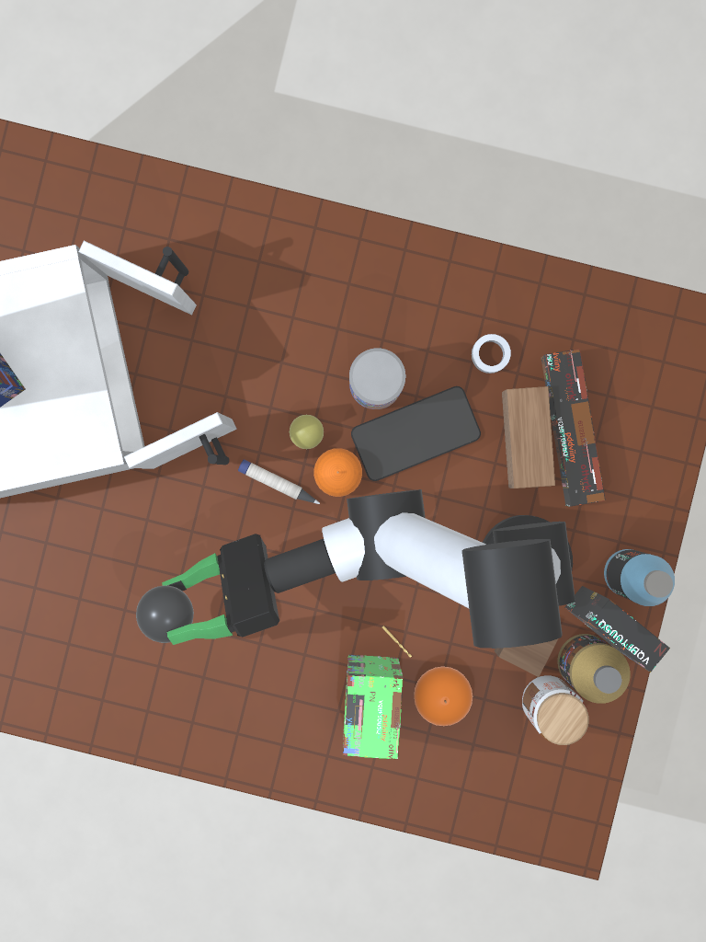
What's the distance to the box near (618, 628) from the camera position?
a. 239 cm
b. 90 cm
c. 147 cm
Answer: c. 147 cm
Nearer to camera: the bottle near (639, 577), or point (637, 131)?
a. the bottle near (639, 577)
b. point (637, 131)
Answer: a. the bottle near (639, 577)
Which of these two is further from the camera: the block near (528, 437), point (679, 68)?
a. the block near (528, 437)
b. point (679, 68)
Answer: b. point (679, 68)
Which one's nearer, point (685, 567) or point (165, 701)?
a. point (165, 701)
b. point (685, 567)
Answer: a. point (165, 701)
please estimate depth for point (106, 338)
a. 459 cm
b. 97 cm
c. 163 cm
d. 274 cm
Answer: c. 163 cm
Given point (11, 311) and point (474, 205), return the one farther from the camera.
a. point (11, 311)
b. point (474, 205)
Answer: b. point (474, 205)
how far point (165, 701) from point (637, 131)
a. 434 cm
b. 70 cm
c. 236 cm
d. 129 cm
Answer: d. 129 cm
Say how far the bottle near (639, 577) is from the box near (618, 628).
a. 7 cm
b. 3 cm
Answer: a. 7 cm
